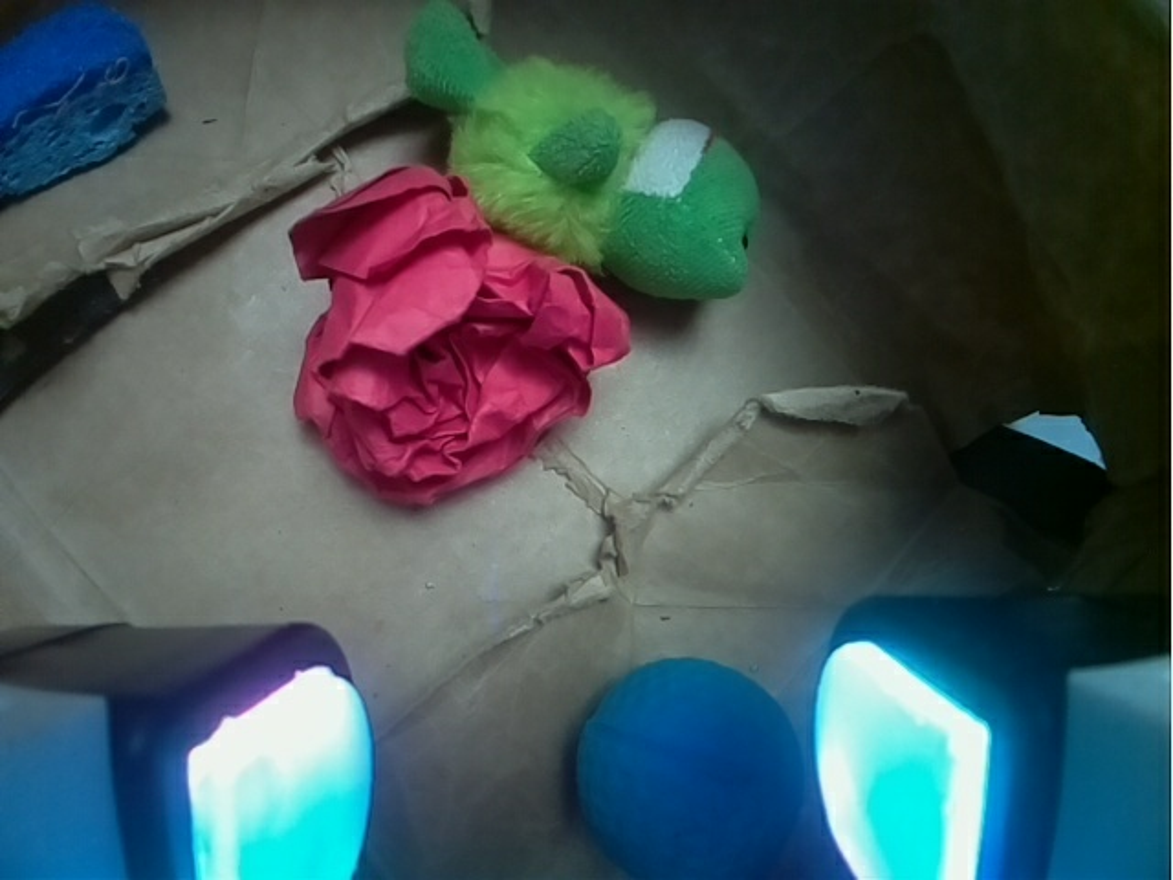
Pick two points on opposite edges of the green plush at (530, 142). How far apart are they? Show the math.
Actual size ~ 7.1 cm
Opposite edges: (408, 85), (747, 243)
Size in pixels = sqrt((747 - 408)**2 + (243 - 85)**2) = 374 px
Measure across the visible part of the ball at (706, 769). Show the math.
Actual size ~ 4.0 cm
Opposite edges: (576, 769), (803, 769)
Size in pixels = 803 - 576 = 227 px
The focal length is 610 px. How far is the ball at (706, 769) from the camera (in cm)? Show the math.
Depth = focal length * actual size / size in pixels = 610 * 4.0 / 227 = 10.7 cm
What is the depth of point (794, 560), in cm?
13.0
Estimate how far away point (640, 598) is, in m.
0.13
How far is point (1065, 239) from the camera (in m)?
0.09
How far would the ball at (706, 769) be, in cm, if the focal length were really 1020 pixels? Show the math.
Depth = focal length * actual size / size in pixels = 1020 * 4.0 / 227 = 18.0 cm
